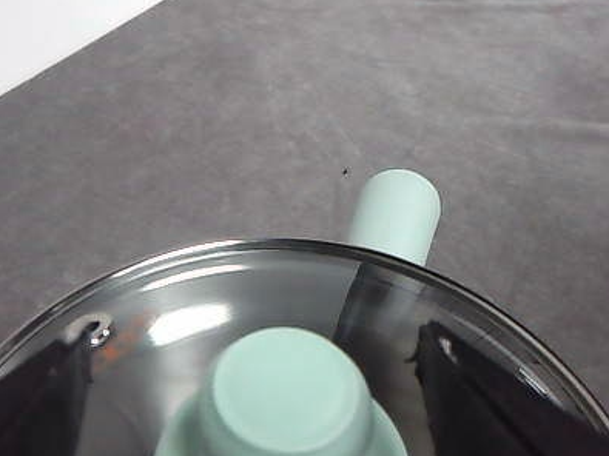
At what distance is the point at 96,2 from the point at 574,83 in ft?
1.355

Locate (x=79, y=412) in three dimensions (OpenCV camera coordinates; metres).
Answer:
(-0.037, 0.030, 0.114)

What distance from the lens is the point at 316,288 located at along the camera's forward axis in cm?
21.3

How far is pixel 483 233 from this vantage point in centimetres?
43.4

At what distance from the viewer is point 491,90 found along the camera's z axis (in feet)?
1.830

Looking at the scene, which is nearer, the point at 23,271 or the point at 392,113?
the point at 23,271

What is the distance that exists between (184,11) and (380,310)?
0.539 m

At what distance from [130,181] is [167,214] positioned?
4.6 cm

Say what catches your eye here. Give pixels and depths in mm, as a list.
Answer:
- knob (284,438): 118 mm

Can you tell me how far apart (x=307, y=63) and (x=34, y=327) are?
43.2 centimetres

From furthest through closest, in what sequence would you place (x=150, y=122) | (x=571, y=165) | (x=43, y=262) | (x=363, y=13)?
(x=363, y=13)
(x=150, y=122)
(x=571, y=165)
(x=43, y=262)

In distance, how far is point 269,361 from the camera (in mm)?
129

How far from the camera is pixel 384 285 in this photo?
20.8 centimetres

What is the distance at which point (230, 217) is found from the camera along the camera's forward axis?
1.449ft

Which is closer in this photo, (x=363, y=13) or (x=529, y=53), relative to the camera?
(x=529, y=53)

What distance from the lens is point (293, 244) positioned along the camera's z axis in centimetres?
21.8

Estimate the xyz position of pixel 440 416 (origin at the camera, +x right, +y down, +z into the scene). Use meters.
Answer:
(0.020, 0.029, 0.111)

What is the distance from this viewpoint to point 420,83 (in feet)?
1.857
